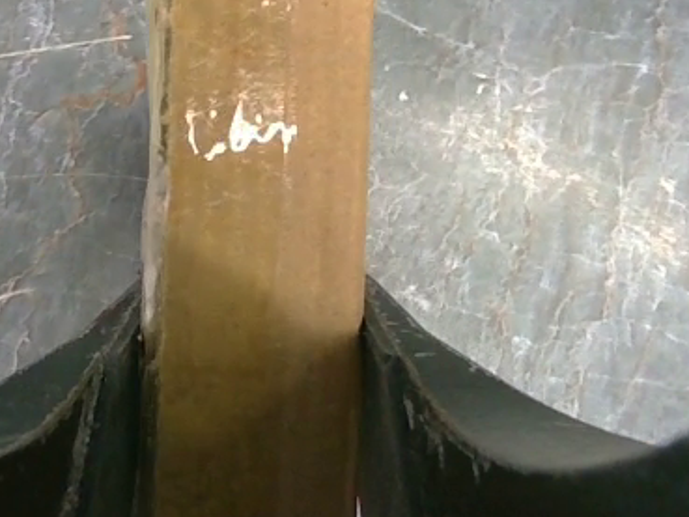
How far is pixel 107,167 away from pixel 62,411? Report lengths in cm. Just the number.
16.6
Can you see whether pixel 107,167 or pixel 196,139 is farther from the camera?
pixel 107,167
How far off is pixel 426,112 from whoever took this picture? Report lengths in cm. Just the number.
24.6
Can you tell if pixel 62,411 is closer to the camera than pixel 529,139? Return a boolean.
true
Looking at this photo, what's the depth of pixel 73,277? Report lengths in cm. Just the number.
23.4
